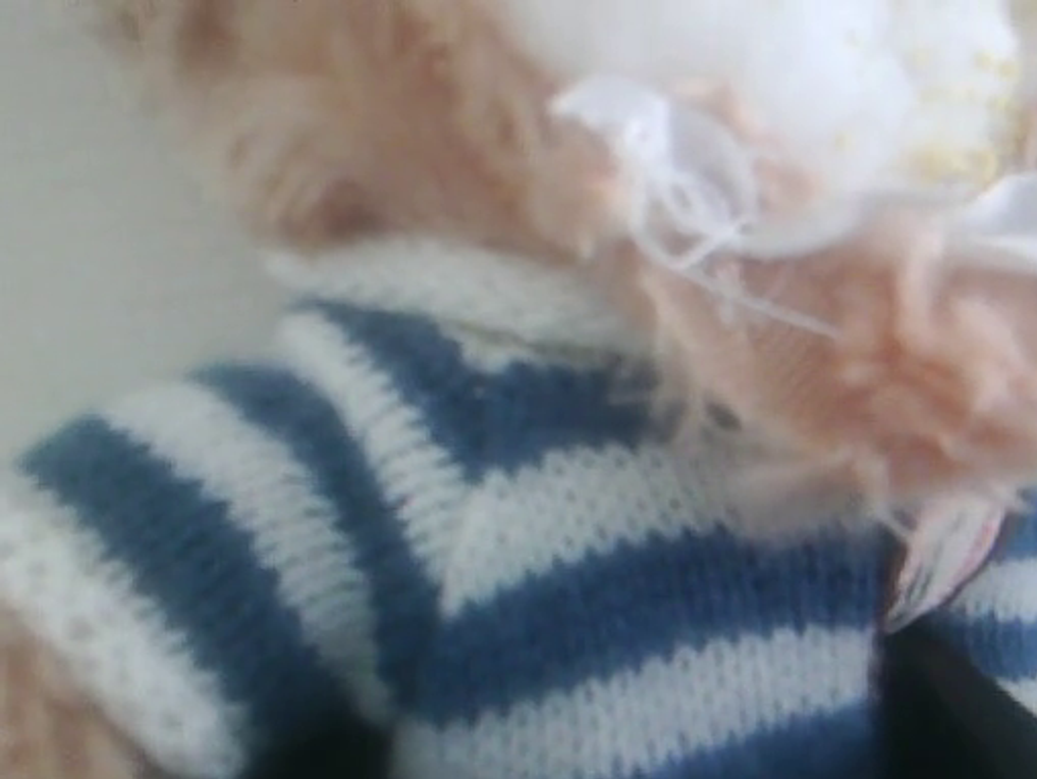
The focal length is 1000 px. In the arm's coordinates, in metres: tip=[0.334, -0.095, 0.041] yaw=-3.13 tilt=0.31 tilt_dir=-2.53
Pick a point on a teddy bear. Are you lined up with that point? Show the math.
Teddy bear: at (485, 470)
Where the gripper would land: (662, 711)
Error right in the image ≈ -0.023 m
Error up in the image ≈ 0.035 m
Image right, in the arm's axes = (cos(yaw), sin(yaw)) = (cos(-3.13), sin(-3.13)) = (-1.000, -0.012)
Image up, in the arm's axes = (-sin(yaw), cos(yaw)) = (0.012, -1.000)
Move = error right × image right + error up × image up = -0.023 × (-1.000, -0.012) + 0.035 × (0.012, -1.000) = (0.023, -0.035) m
Target = tip + move = (0.334, -0.095) + (0.023, -0.035) = (0.357, -0.130) m
Length of the move = √(0.023² + (-0.035)²) = 0.042 m
Lined up (within 0.02 m)? 0.042 ≥ 0.02, so no
